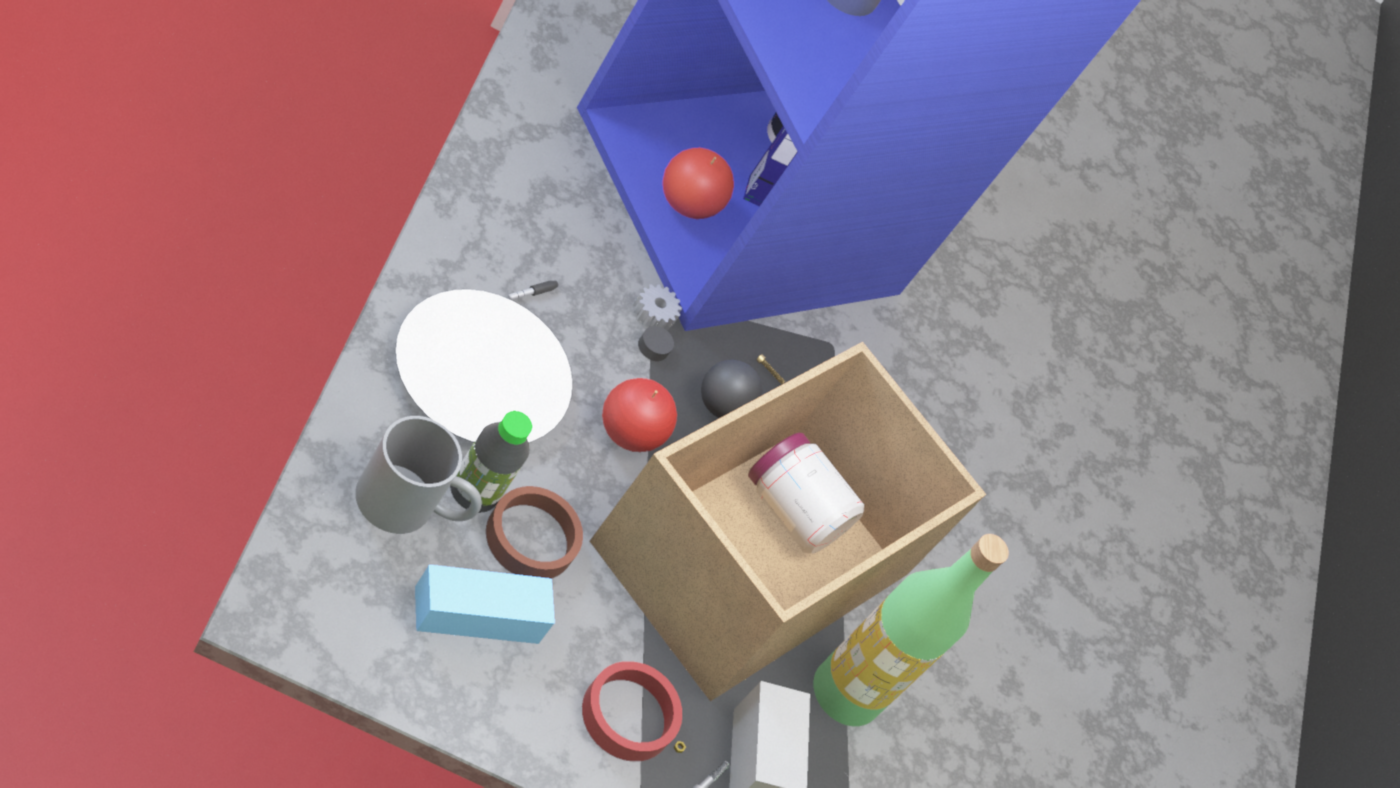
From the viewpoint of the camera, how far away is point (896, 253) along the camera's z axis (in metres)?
2.58

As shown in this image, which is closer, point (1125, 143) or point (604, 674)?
point (604, 674)

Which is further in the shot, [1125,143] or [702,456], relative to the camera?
[1125,143]

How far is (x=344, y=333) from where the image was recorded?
11.227 ft

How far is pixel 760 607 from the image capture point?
85.21 inches

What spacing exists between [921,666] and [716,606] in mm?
205

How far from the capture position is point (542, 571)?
7.402ft

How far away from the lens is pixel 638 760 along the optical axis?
2204mm

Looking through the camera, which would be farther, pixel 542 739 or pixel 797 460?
pixel 797 460

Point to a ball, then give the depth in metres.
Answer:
(729, 387), 2.425 metres

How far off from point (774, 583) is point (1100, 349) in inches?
23.86

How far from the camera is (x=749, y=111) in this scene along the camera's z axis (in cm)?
272.3

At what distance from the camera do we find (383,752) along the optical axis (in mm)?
3082

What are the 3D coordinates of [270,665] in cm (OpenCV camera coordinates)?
(-38.7, 24.5, 210.7)

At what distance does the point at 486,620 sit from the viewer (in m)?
2.18

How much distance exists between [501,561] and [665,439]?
0.23 meters

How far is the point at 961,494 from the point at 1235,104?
3.370ft

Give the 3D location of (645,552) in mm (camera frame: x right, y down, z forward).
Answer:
(-53, 153, 2260)

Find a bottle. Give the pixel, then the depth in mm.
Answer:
(904, 636), 2196 mm
